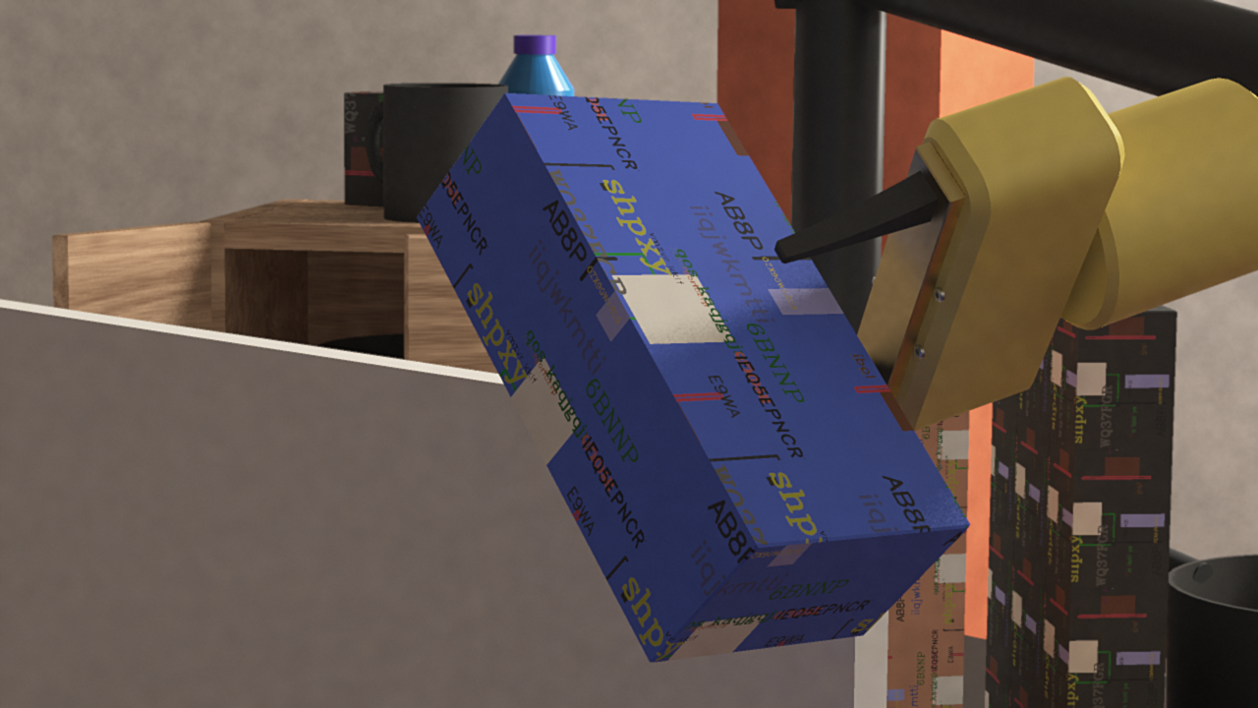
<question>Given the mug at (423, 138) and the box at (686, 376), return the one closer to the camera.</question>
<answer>box</answer>
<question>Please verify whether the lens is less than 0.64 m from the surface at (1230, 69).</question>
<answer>No.</answer>
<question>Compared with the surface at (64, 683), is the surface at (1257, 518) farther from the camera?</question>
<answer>Yes.</answer>
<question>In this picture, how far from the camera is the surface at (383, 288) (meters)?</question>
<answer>2.15</answer>
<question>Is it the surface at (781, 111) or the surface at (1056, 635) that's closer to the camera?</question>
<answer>surface at (1056, 635)</answer>
